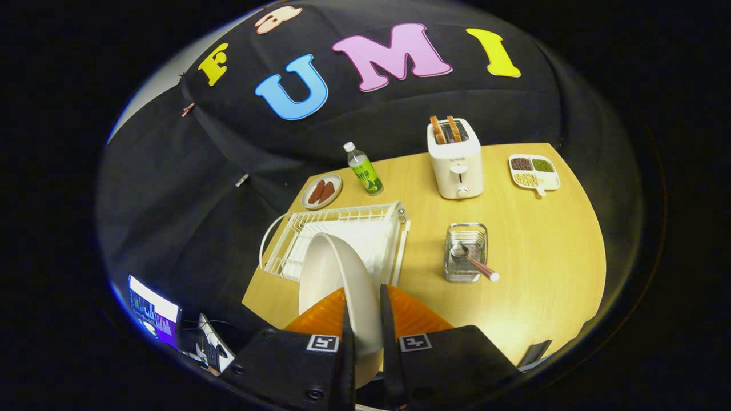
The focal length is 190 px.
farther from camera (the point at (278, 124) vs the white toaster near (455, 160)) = point at (278, 124)
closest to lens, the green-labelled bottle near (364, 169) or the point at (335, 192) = green-labelled bottle near (364, 169)
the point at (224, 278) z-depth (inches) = 29
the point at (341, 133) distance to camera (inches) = 28
